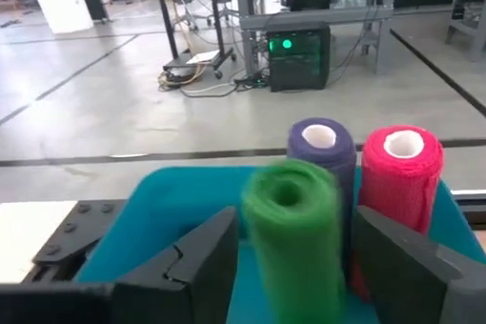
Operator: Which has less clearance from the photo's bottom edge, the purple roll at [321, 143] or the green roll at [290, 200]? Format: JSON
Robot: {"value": "the green roll"}
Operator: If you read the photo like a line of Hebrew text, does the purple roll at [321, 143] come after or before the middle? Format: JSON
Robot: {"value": "before"}
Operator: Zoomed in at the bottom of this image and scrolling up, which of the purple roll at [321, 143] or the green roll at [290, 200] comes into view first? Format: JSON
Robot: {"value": "the green roll"}
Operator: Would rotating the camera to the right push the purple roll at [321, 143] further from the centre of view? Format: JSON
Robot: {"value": "no"}
